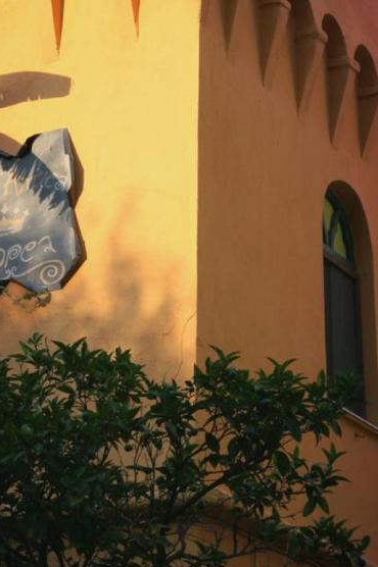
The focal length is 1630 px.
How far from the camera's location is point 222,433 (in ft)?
31.9

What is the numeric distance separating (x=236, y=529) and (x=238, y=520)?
0.30 meters

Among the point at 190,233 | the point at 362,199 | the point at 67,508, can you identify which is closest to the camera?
the point at 67,508

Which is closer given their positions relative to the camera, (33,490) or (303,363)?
(33,490)

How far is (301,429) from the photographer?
9212mm

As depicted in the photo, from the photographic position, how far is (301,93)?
12849 millimetres

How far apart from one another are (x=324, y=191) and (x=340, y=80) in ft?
3.20

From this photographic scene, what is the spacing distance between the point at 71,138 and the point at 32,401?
10.4ft

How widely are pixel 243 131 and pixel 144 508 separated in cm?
358

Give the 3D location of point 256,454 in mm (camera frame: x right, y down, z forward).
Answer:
(383, 966, 9166)

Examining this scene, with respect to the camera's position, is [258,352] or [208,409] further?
[258,352]

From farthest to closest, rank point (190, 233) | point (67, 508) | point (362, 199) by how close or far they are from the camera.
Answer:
1. point (362, 199)
2. point (190, 233)
3. point (67, 508)

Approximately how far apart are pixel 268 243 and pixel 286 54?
1682mm

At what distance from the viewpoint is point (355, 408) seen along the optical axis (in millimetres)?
13121

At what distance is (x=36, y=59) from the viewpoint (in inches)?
480

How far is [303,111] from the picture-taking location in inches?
508

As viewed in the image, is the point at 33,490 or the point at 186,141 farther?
the point at 186,141

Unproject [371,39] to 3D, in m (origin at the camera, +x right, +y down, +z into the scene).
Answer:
(1.56, -2.09, 13.94)

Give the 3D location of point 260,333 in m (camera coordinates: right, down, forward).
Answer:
(0.51, 0.36, 11.58)

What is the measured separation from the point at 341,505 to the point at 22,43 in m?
4.23

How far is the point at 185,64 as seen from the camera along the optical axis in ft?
37.8

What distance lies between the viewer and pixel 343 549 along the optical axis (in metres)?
9.35

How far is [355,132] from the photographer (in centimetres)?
1382
